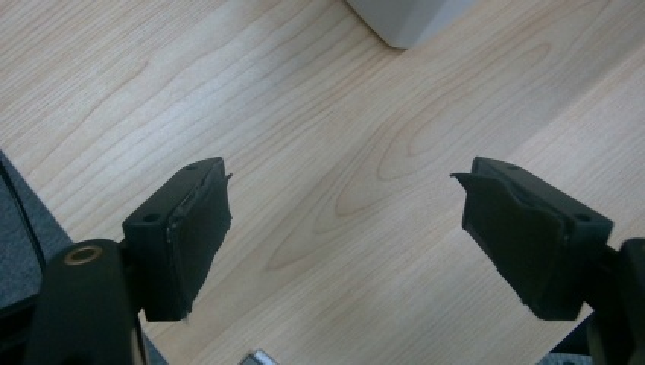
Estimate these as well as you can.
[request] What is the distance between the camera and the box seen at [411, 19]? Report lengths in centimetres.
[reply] about 14.9 cm
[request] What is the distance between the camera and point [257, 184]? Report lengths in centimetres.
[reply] about 17.7 cm
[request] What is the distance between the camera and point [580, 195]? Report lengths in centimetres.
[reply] about 18.6 cm
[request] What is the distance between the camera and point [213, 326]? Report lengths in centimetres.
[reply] about 17.1 cm
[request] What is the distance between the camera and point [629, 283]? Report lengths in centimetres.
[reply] about 6.1 cm
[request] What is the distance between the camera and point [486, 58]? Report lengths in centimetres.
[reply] about 18.8 cm
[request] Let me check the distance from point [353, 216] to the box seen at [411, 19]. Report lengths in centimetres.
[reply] about 10.0 cm
